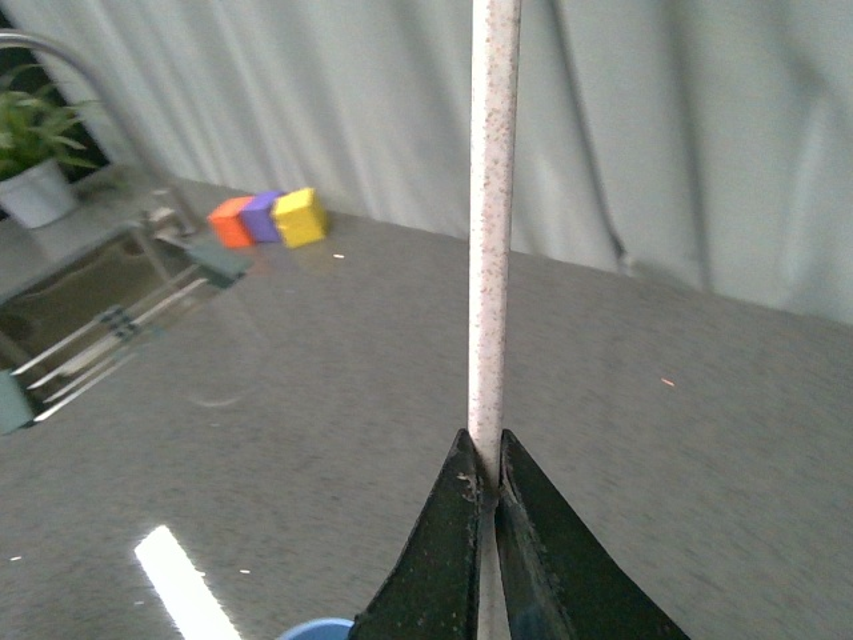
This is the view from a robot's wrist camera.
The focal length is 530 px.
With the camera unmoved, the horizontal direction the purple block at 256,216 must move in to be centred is right.
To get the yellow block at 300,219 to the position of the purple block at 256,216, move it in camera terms 7.1 cm to the left, 0.9 cm up and 2.2 cm forward.
